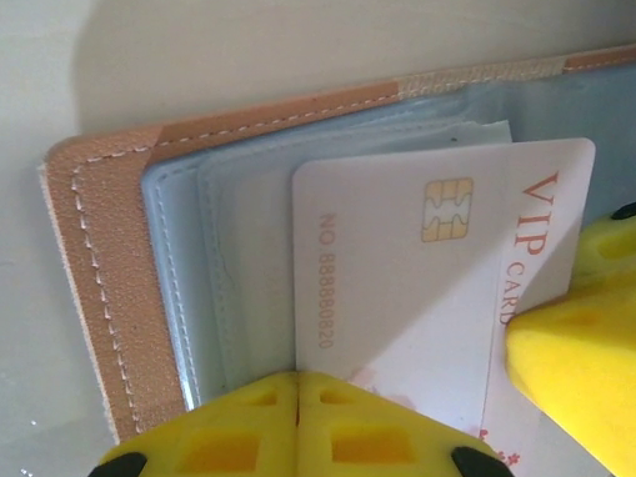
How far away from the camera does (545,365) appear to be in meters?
0.09

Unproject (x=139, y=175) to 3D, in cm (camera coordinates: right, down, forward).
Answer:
(-2.4, -0.9, 6.5)

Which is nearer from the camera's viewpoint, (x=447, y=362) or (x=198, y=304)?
(x=198, y=304)

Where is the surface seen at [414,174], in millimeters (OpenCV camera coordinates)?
(15, -10, 79)

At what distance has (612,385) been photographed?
0.08 metres

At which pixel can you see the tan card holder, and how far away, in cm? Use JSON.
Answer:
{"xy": [96, 279], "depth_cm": 6.9}

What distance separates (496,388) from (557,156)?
1.99 inches

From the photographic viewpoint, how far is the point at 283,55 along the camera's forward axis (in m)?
0.07

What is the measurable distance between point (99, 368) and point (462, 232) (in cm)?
6.4

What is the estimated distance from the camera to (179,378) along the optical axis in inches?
3.22

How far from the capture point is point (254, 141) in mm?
71

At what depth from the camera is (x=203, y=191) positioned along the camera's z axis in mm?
69

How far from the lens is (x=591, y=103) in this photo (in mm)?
110

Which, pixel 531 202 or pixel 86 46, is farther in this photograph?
pixel 531 202

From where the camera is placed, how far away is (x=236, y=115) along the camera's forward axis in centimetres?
7.0

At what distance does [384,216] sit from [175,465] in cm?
4.7

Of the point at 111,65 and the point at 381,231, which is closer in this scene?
the point at 111,65

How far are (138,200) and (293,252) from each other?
0.03 meters

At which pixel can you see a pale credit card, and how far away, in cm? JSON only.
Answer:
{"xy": [415, 279], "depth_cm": 8.8}
